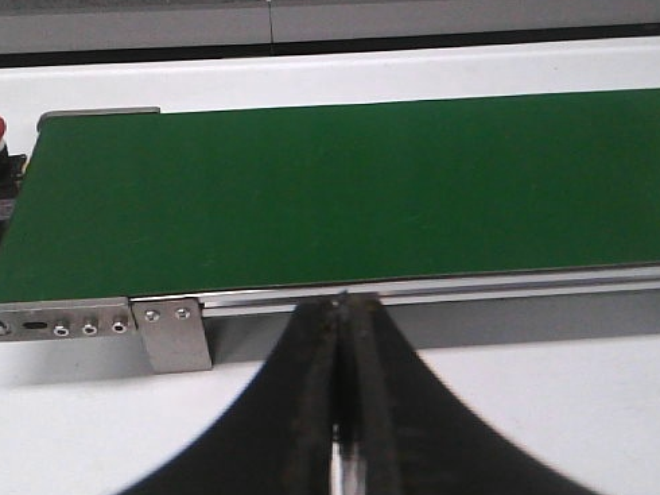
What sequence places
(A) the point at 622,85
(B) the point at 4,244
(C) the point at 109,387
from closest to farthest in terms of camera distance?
(B) the point at 4,244 < (C) the point at 109,387 < (A) the point at 622,85

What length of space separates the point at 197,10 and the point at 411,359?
1.744ft

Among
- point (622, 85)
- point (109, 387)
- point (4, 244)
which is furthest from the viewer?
point (622, 85)

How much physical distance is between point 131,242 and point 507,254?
0.673 ft

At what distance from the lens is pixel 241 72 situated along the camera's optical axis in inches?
22.79

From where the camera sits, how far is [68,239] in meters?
0.37

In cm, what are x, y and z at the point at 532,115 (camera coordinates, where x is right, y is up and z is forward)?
(13.6, 8.8, 43.7)

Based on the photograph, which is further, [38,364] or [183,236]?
[38,364]

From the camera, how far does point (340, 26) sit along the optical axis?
0.59 meters

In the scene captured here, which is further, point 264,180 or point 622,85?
point 622,85

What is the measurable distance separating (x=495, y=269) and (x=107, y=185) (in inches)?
9.03

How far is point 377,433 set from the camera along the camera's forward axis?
0.08 m

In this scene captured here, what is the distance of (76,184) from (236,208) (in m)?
0.10

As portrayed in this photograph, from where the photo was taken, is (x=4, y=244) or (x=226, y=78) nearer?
(x=4, y=244)

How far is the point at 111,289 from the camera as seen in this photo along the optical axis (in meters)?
0.34

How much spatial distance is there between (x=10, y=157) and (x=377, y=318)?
0.41 meters

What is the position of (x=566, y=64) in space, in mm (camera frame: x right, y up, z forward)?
(212, 164, 583)

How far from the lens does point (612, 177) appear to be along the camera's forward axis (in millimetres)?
398

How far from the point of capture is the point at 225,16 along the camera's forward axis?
56.9 centimetres

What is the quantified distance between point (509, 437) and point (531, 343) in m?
0.06

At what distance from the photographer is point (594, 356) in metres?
0.40

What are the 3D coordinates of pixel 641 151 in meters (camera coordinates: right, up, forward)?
(0.196, 0.060, 0.413)

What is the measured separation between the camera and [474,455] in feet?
0.23
